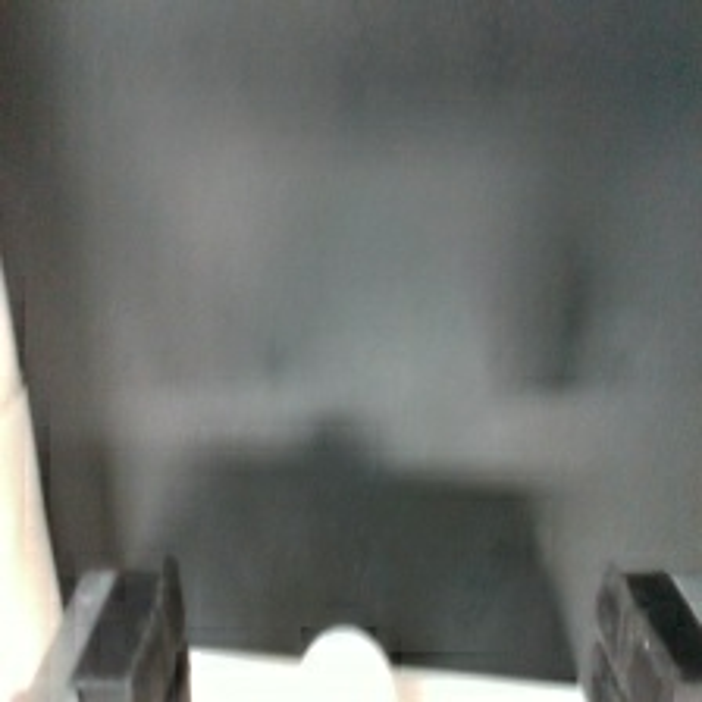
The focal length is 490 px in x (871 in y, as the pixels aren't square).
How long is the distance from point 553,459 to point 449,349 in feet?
0.086

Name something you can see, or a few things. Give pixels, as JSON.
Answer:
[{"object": "pale rounded blob", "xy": [346, 653]}]

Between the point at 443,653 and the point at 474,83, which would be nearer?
the point at 474,83

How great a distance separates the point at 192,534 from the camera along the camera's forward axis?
10.7 cm

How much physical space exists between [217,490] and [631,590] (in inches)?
3.03

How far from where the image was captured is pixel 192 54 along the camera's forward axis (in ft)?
0.276

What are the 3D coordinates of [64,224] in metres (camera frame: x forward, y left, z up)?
(0.091, 0.054, 0.013)

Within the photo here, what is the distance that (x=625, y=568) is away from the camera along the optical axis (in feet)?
0.355

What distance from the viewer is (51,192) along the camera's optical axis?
90 millimetres

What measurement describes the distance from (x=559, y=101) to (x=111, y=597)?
0.084 metres

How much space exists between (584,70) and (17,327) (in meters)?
0.108

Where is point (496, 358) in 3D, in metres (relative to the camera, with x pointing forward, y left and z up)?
(0.097, -0.028, -0.001)

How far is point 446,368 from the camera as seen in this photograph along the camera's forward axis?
98mm

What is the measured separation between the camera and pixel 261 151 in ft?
0.288

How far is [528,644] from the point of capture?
0.114 metres

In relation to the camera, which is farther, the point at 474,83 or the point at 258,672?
the point at 258,672

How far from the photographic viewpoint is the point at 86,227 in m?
0.091
